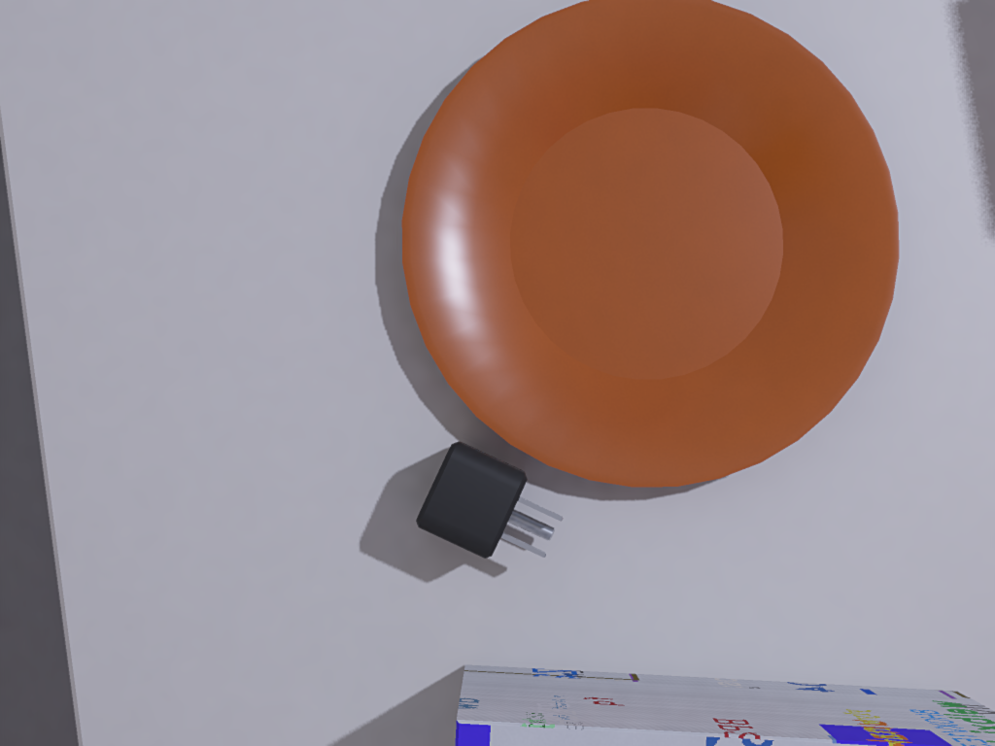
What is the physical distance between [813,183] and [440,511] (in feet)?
0.543

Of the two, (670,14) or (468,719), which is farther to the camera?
(670,14)

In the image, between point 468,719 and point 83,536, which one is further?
point 83,536

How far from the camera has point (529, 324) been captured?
478mm

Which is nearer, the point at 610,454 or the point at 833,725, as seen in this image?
the point at 833,725

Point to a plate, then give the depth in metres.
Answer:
(650,240), 0.480 metres

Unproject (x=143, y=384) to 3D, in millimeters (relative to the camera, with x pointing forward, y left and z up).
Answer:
(482, 120, -4)

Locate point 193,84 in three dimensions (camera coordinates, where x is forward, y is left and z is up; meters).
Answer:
(0.487, 0.104, 0.099)

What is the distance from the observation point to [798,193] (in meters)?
0.477

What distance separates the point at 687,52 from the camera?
47.5 cm

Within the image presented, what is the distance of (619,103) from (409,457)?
0.455 ft

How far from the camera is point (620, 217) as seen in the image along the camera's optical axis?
481mm

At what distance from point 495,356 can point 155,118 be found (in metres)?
0.142

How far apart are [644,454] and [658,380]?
2.7 centimetres

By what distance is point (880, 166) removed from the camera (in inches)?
18.46

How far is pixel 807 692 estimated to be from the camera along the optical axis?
0.458 m

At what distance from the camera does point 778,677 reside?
47.7cm

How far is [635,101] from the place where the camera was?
0.481 metres
